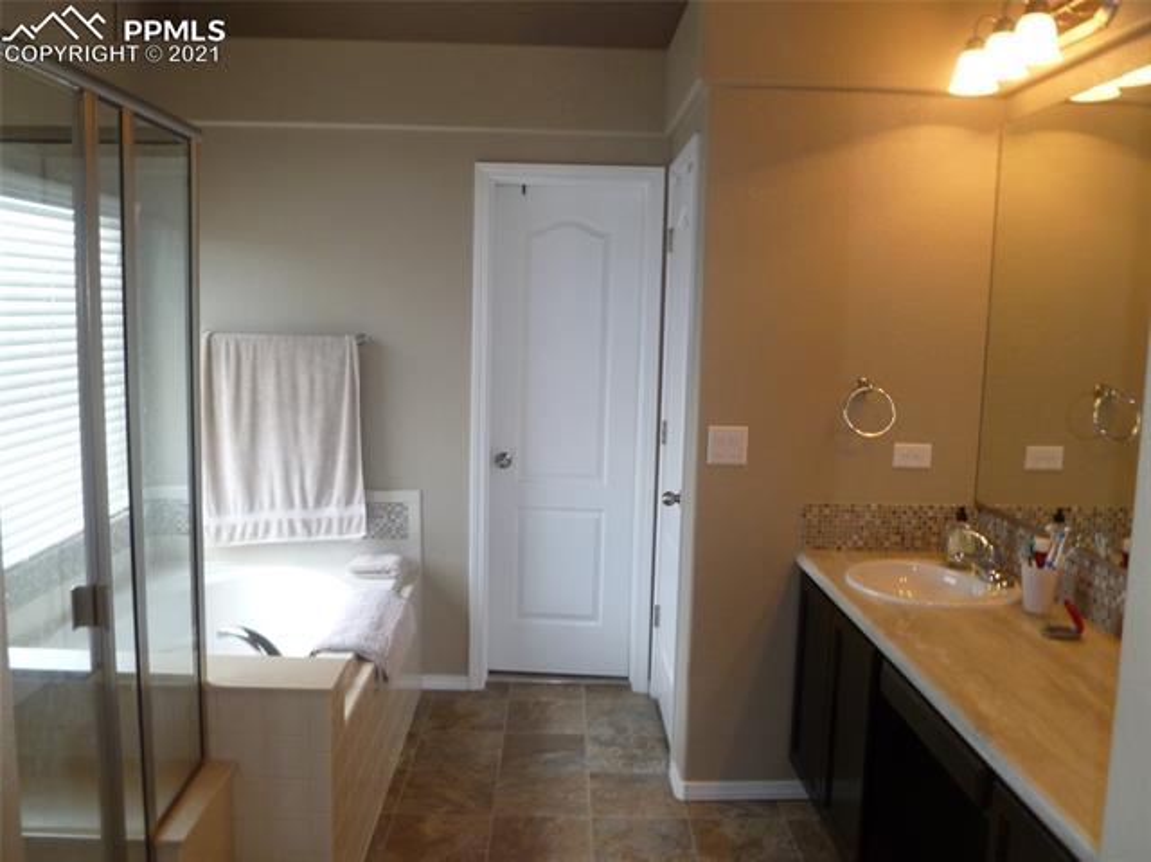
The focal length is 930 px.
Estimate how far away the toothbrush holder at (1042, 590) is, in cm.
234.2
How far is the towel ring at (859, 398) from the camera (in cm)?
280.7
